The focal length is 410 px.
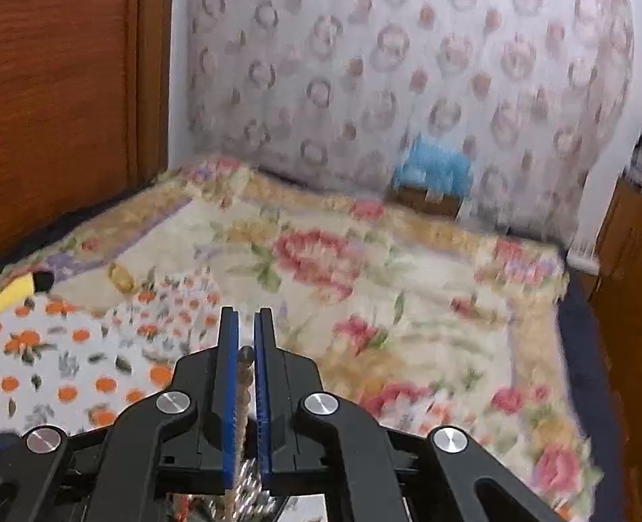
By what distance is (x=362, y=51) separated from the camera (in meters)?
1.803

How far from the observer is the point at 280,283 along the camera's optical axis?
1.021 metres

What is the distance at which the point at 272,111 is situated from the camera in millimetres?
2065

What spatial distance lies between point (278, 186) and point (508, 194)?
3.885 feet

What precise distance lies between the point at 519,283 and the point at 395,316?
19.29 inches

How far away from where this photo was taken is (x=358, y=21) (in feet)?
5.677

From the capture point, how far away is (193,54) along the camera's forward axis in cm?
200.6

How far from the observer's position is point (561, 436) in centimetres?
70.2

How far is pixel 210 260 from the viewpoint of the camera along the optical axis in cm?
105.3

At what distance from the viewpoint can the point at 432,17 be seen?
5.362 ft

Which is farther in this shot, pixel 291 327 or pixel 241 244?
pixel 241 244

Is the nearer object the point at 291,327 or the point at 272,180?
the point at 291,327

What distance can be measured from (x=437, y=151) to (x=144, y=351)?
5.940ft

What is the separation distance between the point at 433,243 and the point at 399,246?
119mm

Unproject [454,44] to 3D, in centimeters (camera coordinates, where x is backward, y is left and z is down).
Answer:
(-167.5, -66.8, -97.7)

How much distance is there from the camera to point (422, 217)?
1382 millimetres

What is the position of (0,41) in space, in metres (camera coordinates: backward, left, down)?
(-0.626, 0.710, -0.492)

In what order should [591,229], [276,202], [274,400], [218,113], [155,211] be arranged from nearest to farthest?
[274,400]
[155,211]
[276,202]
[591,229]
[218,113]

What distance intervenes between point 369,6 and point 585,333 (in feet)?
5.365

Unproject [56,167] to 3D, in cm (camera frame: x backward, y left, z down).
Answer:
(-95.0, 72.4, -25.0)

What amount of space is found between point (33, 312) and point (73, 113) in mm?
803

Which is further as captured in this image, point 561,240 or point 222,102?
point 222,102

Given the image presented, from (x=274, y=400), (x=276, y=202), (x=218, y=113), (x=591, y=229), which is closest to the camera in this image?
(x=274, y=400)
